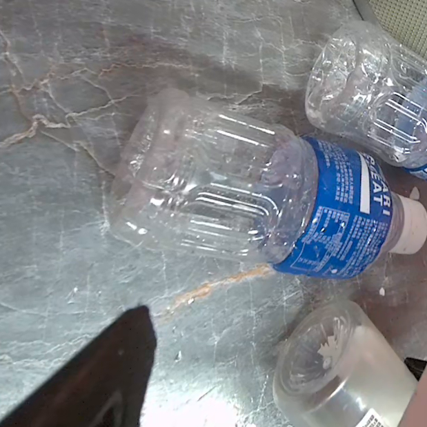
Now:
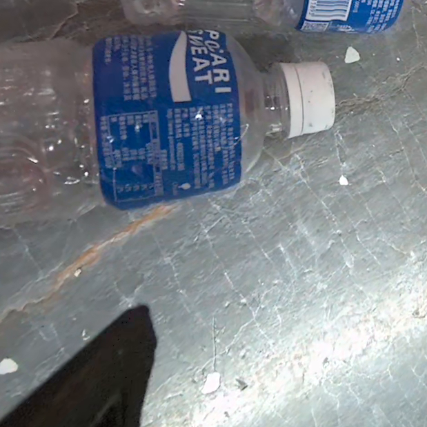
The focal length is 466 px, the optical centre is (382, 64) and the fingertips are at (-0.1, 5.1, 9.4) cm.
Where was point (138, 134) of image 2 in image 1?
[333, 226]
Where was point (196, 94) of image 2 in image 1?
[372, 210]
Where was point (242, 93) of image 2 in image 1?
[392, 217]
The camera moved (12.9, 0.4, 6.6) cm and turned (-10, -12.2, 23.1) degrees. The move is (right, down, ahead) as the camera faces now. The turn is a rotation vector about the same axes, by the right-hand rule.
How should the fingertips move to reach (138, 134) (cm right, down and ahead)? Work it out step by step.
Same point in image 1: (333, 226)
Lens distortion: small
Without the rotation = (333, 226) rotated by (10, 12.2, -23.1) degrees = (480, 129)
Disparity in x = 480 - 138 = 342 px
Pixels from centre = 480 - 382 = 98 px
Depth = (focal length · move right - pixels from centre · move ahead) / disparity = (466 · 12.9 - 98 · 6.6) / 342 = (6011.4 - 646.8) / 342 = 5364.6 / 342 = 15.7 cm
Right of the camera ≈ -8.2 cm
Down from the camera ≈ 2.2 cm
Offset = (right, down, depth) - fingertips = (-8.2, 2.2, 15.7) - (-0.1, 5.1, 9.4) = (-8.1, -2.9, 6.3) cm
Is that point where the fingertips would close? no
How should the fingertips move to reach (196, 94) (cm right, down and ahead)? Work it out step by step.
Same point in image 1: (372, 210)
Lens distortion: small
Without the rotation = (372, 210) rotated by (10, 12.2, -23.1) degrees = (511, 102)
Disparity in x = 511 - 196 = 315 px
Pixels from centre = 511 - 382 = 129 px
Depth = (focal length · move right - pixels from centre · move ahead) / disparity = (466 · 12.9 - 129 · 6.6) / 315 = (6011.4 - 851.4) / 315 = 5160 / 315 = 16.4 cm
Right of the camera = (x - centre x) · depth / focal length = (196 - 382) · 16.4 / 466 = -6.5 cm
Down from the camera = (y - centre y) · depth / focal length = (94 - 64) · 16.4 / 466 = 1.1 cm
Offset = (right, down, depth) - fingertips = (-6.5, 1.1, 16.4) - (-0.1, 5.1, 9.4) = (-6.4, -4.0, 7.0) cm
Is that point where the fingertips would close? no
